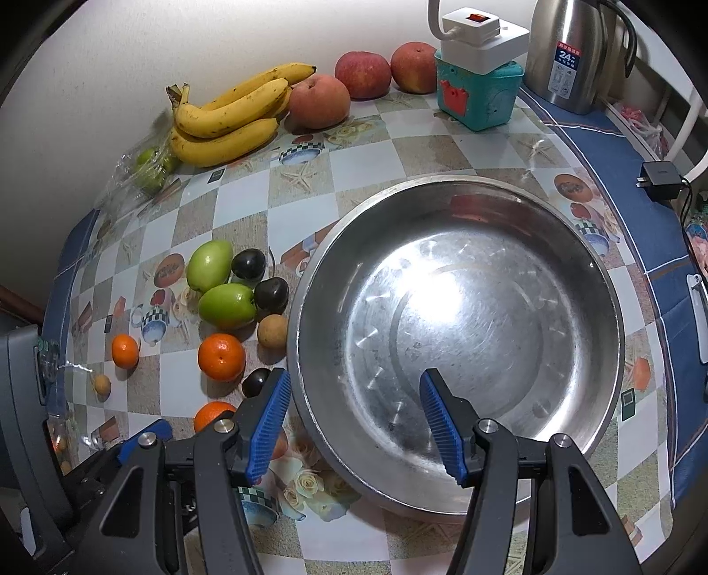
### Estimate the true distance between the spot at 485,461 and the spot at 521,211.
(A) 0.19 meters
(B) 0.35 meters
A

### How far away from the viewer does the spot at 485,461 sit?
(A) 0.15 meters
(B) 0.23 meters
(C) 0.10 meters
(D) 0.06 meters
D

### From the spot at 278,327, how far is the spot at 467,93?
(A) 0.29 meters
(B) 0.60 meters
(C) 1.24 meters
A

